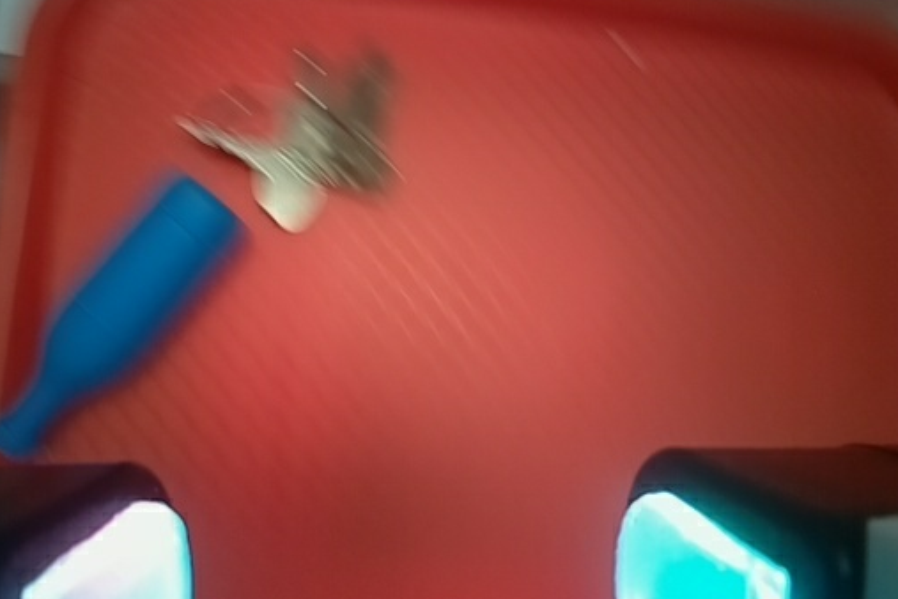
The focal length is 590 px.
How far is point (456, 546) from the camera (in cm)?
23.8
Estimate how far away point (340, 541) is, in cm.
23.3
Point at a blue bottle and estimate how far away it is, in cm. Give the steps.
Position in the image: (185, 240)
Edge pixels: (0, 450), (217, 200)
Span in the image = sqrt((217 - 0)^2 + (450 - 200)^2) = 331 px
Real span: about 12.5 cm
Distance from the camera = focal length * real span / span in the image = 590 * 12.5 / 331 = 22.3 cm
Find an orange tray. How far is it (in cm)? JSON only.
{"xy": [672, 222], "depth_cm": 26.3}
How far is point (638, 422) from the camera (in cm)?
25.2
